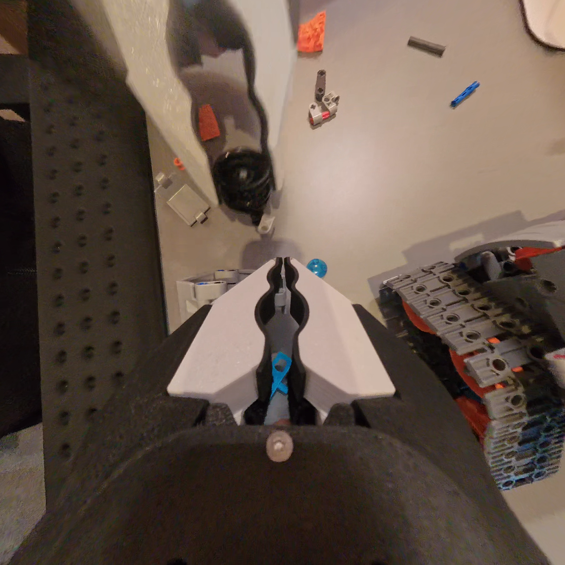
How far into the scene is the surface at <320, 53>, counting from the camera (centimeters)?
21.3 cm
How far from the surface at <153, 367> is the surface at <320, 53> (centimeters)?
28.0 cm
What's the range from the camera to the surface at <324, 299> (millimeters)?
98 mm
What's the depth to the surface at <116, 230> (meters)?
0.186 m
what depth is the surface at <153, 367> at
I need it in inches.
2.7 in
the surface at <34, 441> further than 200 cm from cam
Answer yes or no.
no
